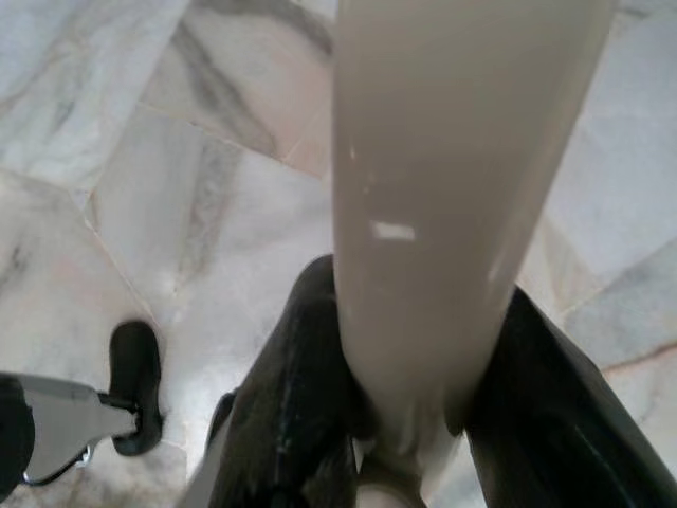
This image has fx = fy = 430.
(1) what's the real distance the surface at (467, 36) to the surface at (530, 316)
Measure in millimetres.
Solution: Around 42 mm, point to point.
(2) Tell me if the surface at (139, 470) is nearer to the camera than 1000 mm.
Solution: Yes
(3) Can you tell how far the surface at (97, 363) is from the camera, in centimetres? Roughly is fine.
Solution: Estimated at 66 cm.
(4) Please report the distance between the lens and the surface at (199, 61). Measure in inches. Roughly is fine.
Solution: Maybe 27 in.
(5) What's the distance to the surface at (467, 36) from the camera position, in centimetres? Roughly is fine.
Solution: The depth is 6 cm.
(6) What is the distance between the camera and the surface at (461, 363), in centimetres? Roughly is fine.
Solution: About 6 cm from the camera.
